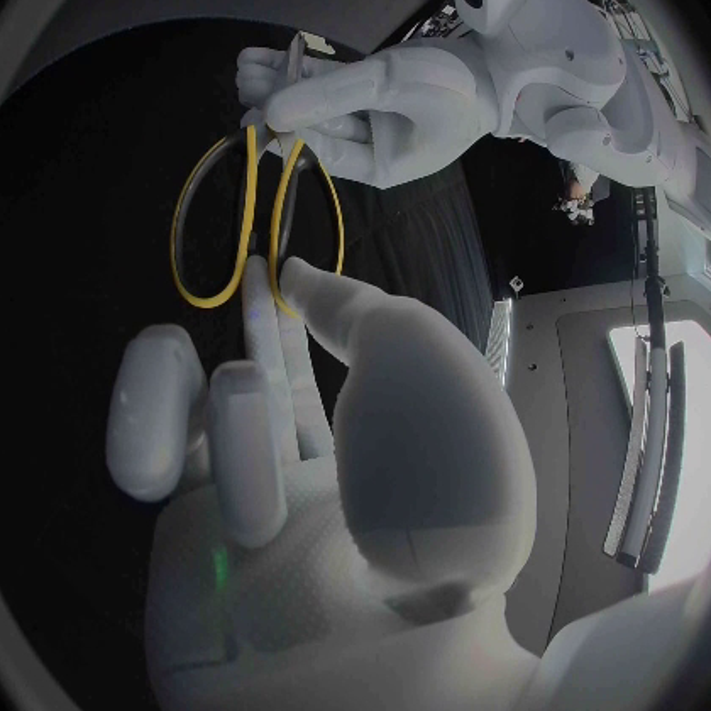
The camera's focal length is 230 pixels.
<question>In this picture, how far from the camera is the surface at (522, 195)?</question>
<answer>~1.792 metres.</answer>
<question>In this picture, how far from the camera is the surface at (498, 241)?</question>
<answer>~2.189 metres.</answer>
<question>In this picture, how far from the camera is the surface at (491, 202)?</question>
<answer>~2.031 metres.</answer>
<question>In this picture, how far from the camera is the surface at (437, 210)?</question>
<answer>~1.262 metres.</answer>
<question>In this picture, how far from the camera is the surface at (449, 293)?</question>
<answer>~1.312 metres.</answer>
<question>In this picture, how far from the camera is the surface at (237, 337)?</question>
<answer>~0.434 metres.</answer>
